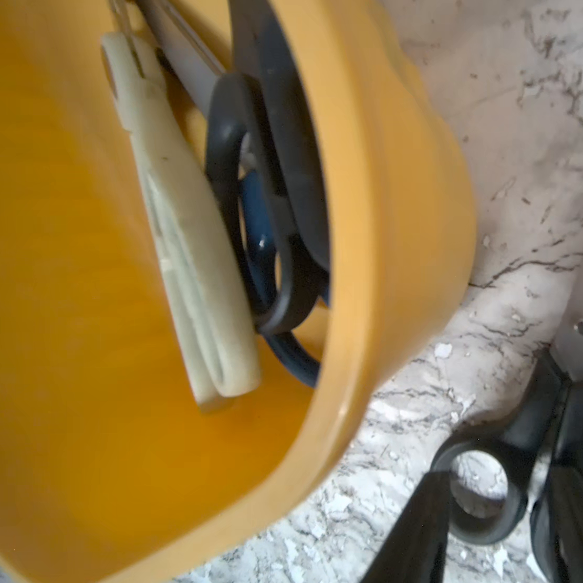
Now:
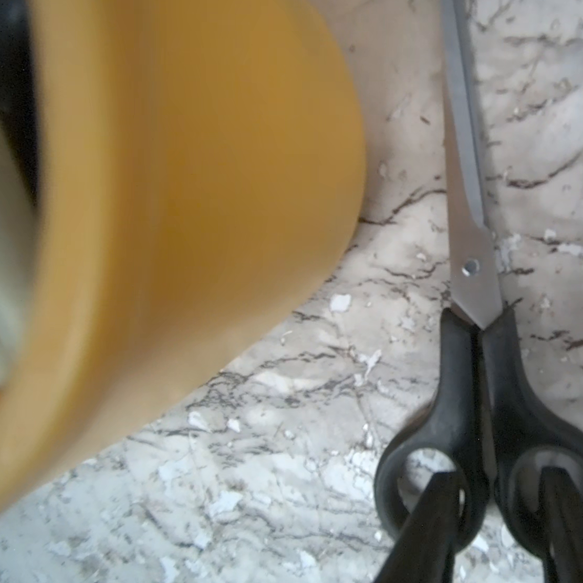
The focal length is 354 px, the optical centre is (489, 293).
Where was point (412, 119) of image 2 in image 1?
[514, 199]
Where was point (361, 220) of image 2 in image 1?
[465, 283]
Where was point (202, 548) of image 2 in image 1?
[317, 538]
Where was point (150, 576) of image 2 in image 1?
[276, 552]
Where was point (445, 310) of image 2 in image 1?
[540, 365]
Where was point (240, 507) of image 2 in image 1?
[349, 510]
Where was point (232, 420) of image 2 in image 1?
hidden
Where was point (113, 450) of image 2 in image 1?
hidden
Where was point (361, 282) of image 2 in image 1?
[461, 335]
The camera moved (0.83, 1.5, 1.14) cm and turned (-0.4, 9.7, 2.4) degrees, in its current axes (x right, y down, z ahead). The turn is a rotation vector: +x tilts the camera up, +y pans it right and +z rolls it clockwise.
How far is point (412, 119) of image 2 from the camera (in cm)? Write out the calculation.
Match in image 1: (514, 199)
Lens distortion: small, but non-square pixels can throw off triangulation
Depth ≈ 8.7 cm
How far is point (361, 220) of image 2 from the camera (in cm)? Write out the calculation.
Match in image 1: (465, 283)
Lens distortion: small
Without the rotation = (465, 283) rotated by (0.4, -9.7, -2.4) degrees = (403, 283)
Disparity in y = 283 − 220 = 63 px
Pixels from centre = 283 − 293 = -10 px
Depth = (focal length × move down − pixels from centre × move ahead) / disparity = (354 × 1.5 − (-10) × 1.14) / 63 = (531 − (-11.4)) / 63 = 542.4 / 63 = 8.6 cm
